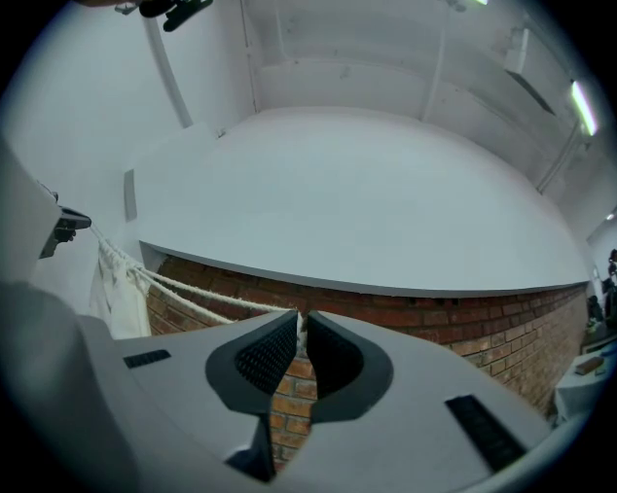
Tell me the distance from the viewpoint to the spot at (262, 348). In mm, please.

66

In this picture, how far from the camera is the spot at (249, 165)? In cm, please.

56.2

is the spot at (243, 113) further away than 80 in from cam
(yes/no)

No.

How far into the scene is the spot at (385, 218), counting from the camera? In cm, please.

38.2

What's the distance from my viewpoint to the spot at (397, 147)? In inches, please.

23.8

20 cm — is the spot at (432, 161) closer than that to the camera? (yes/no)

No.

